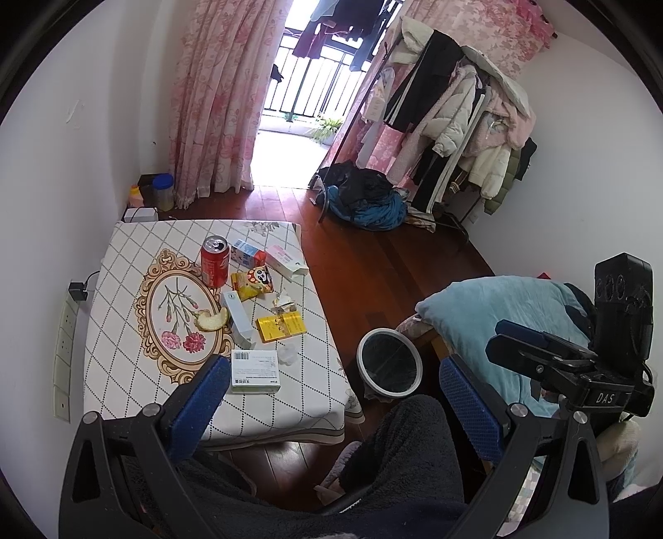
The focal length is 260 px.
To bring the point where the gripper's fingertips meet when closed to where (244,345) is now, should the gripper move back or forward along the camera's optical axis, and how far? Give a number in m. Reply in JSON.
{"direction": "forward", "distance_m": 0.322}

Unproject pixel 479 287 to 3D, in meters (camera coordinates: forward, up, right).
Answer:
(0.718, -0.020, 0.467)

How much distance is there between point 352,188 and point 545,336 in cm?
142.7

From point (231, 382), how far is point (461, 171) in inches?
73.24

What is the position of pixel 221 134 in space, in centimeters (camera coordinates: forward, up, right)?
(111.7, 79.7, -60.5)

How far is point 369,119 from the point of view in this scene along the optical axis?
3.896 feet

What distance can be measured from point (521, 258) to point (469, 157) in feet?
3.05

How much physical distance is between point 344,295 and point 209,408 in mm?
1160

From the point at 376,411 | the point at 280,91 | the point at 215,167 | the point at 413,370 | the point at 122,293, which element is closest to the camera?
the point at 122,293

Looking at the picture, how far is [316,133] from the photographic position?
8.359 ft

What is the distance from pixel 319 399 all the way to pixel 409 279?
3.909 feet

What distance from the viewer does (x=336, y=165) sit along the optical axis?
1.59 metres

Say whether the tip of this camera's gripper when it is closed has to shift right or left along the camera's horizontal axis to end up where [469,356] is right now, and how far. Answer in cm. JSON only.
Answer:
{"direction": "right", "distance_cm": 37.7}

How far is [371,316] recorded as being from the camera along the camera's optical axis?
121.7 centimetres

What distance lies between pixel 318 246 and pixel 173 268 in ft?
3.14

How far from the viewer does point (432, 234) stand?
6.635 ft

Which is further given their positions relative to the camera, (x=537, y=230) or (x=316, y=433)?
(x=537, y=230)

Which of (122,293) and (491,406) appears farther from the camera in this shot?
(122,293)

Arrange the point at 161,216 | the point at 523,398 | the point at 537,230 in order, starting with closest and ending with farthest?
the point at 523,398, the point at 161,216, the point at 537,230

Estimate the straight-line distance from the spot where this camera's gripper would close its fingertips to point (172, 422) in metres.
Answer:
0.09

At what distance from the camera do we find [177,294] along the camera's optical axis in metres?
0.48

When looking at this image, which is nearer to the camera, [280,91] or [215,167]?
[215,167]

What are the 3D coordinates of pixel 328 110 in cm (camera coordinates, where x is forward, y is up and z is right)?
(256.2, 205.6, -6.1)

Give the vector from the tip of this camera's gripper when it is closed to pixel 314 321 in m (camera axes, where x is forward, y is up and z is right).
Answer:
(0.439, -0.056, -0.043)

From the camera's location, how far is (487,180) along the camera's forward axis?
4.518 ft

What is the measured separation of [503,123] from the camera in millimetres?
1128

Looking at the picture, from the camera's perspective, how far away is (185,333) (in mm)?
436
